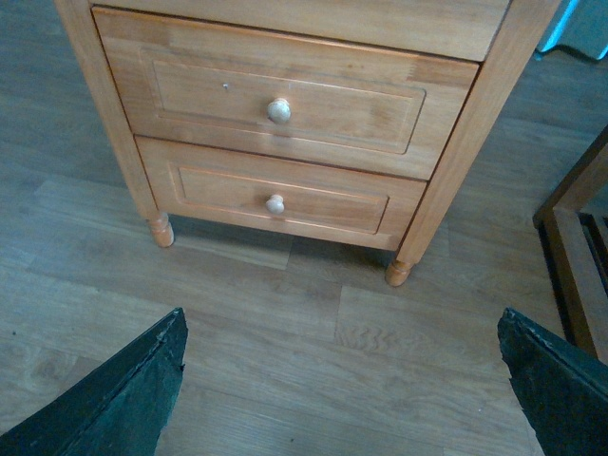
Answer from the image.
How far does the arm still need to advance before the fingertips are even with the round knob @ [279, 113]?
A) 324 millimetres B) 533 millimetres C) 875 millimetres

A

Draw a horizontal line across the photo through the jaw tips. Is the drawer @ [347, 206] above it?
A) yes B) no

A

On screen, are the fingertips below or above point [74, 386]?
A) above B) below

A

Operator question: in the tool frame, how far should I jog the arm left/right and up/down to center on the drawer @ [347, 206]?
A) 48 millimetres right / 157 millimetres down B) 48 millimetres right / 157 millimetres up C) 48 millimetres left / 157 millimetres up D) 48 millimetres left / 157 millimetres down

A

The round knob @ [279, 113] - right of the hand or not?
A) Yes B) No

B

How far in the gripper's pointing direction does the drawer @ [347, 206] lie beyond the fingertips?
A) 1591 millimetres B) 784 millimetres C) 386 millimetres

C

